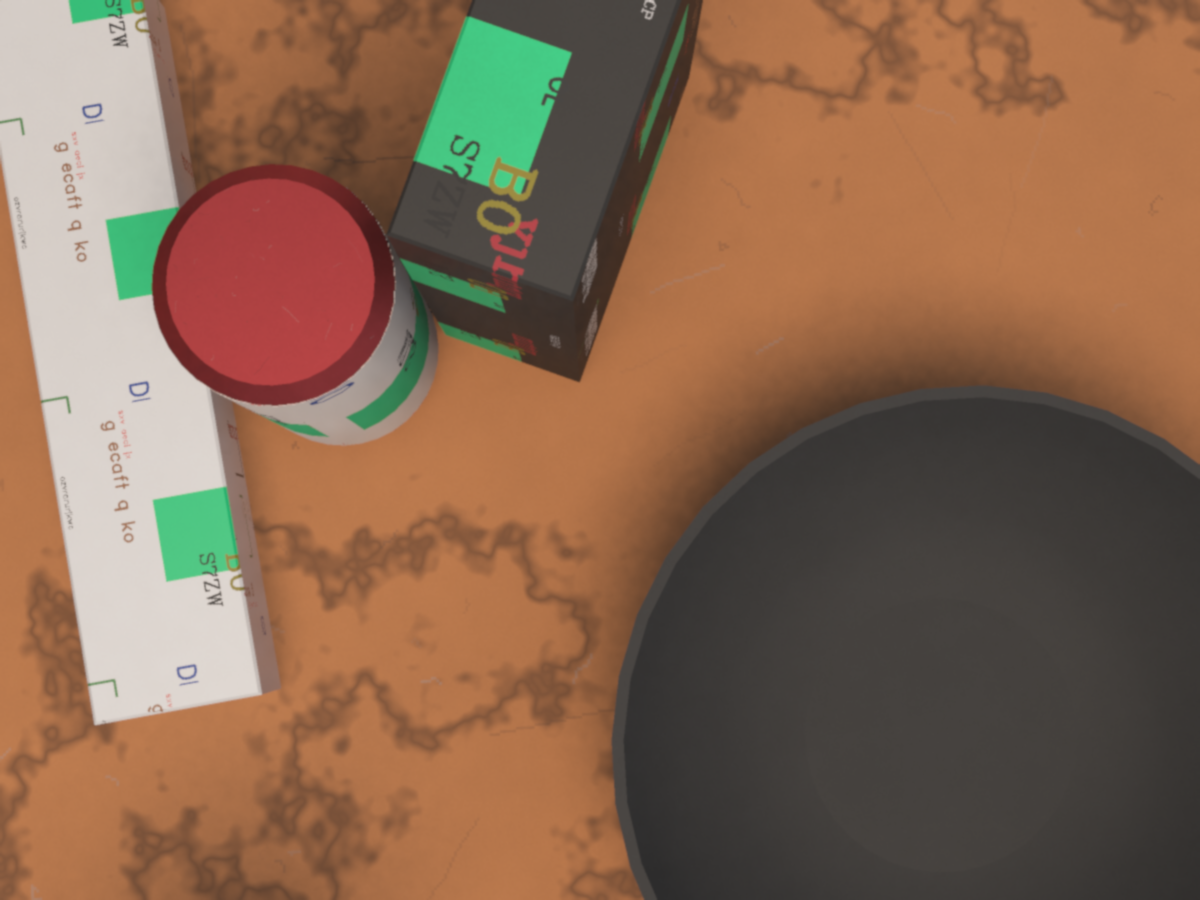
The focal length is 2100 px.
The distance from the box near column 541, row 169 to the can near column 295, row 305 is 6.7 cm.
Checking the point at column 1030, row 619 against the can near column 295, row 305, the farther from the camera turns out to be the point at column 1030, row 619.
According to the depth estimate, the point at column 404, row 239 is 41.9 cm from the camera.
